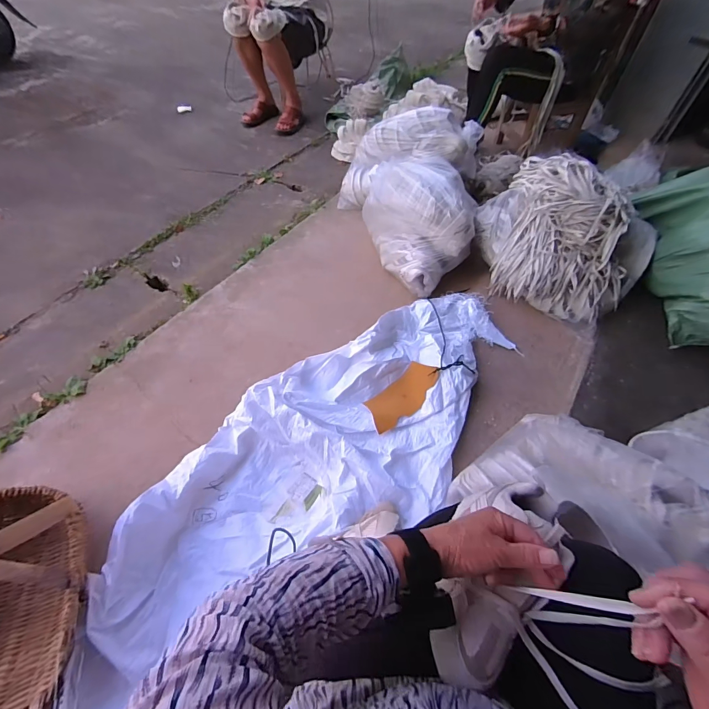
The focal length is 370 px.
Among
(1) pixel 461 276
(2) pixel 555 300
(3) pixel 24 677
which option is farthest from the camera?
(1) pixel 461 276

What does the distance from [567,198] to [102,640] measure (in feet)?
5.02

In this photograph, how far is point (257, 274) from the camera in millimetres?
1379

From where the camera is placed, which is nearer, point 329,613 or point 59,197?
point 329,613

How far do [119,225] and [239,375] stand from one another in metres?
1.36

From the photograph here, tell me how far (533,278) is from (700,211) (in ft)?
1.66

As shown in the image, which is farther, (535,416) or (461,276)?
(461,276)

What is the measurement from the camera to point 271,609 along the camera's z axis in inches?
10.92

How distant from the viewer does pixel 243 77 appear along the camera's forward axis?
2292 mm

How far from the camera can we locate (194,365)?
1.13 m

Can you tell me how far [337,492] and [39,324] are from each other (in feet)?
4.01

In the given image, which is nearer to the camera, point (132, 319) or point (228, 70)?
point (132, 319)

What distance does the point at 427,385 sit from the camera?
101.2cm

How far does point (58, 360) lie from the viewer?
1.17 meters

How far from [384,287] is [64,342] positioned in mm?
1083

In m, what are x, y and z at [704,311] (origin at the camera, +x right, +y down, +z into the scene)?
(1.006, -0.123, 1.062)

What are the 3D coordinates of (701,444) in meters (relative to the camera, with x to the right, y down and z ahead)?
(0.771, 0.199, 0.822)

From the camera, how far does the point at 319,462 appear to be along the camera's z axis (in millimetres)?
930

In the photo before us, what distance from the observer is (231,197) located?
1.75 meters

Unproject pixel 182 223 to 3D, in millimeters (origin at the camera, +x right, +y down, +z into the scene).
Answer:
(-763, -579, 1641)

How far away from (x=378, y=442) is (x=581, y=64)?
1874mm

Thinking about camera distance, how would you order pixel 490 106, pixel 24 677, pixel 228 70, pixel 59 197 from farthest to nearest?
pixel 228 70
pixel 59 197
pixel 490 106
pixel 24 677

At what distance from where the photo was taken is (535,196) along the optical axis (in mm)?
1192
